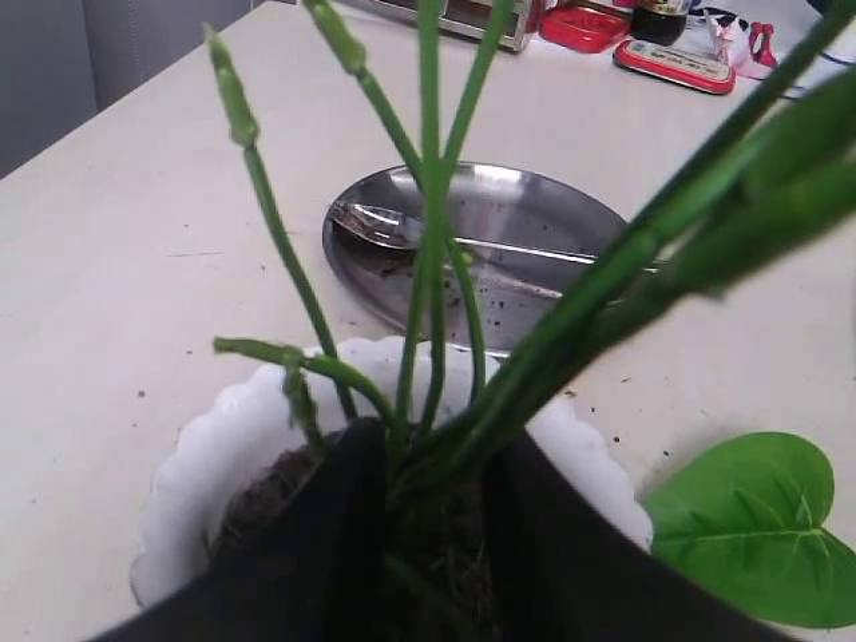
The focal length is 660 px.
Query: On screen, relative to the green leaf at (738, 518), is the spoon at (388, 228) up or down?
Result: Up.
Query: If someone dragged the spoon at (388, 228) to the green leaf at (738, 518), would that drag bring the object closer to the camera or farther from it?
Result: Closer.
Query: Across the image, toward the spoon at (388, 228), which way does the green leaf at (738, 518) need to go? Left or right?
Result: Left.
